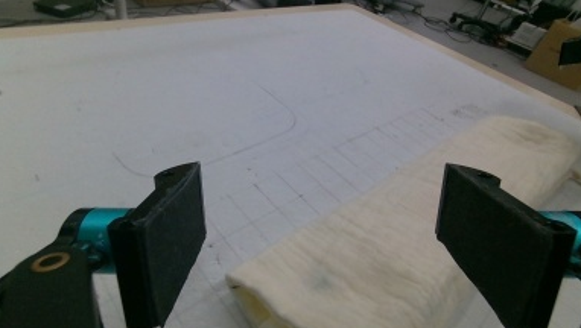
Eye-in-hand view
| camera-to-spot at (253, 59) distance (mm) | 354 |
| the spot at (219, 59) vs the spot at (228, 252) depth delta (mm) | 165 |
| true distance the spot at (219, 59) to the spot at (210, 289) (mm) | 249 |
| the spot at (466, 40) depth (from camera) (mm) | 2879 |
